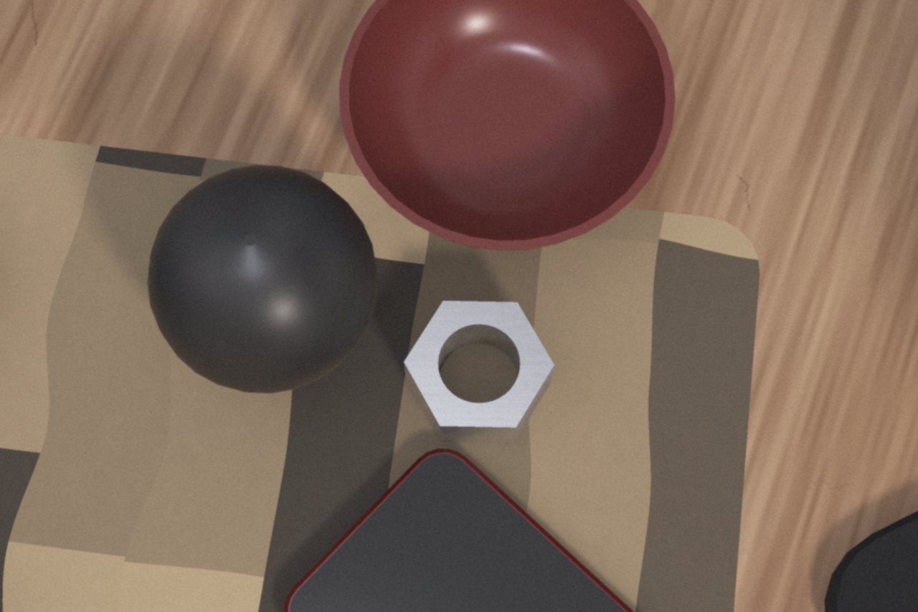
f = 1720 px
The depth of the nut at pixel x=488, y=330 is 517 millimetres.
In this photo, of the ball at pixel x=262, y=279 and the bowl at pixel x=507, y=114, the one closer to the camera is the ball.
The distance between the lens and the point at x=351, y=543 is 504 millimetres.
